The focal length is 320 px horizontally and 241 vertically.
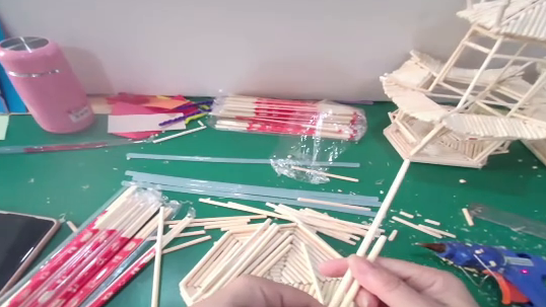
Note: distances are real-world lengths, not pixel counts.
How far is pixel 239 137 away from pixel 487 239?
325 mm

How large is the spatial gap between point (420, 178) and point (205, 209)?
0.29 m

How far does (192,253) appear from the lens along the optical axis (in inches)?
11.85

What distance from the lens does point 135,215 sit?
0.31 meters

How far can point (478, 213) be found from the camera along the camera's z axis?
40.0 cm

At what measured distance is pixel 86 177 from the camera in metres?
0.35

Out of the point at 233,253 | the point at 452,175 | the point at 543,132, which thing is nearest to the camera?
the point at 233,253

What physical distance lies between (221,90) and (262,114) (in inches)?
3.71

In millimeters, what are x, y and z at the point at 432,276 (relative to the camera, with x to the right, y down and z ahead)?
(95, 99, 200)

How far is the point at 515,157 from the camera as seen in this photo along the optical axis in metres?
0.51

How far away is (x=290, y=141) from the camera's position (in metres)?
0.43

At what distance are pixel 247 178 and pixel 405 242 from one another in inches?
7.62

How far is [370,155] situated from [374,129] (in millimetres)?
78

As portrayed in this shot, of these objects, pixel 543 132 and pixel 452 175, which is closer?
pixel 543 132

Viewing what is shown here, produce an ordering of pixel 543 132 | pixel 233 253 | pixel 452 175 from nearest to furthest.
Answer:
1. pixel 233 253
2. pixel 543 132
3. pixel 452 175

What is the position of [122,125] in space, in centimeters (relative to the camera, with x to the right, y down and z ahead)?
(-21.2, -5.2, 42.8)

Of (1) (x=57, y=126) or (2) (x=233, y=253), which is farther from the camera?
(1) (x=57, y=126)

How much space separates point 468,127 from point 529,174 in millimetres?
200

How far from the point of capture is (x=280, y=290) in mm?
188

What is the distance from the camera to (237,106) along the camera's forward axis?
47.2 centimetres

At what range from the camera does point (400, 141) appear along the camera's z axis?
0.49 m

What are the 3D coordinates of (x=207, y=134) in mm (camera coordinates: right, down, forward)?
(-93, -35, 435)
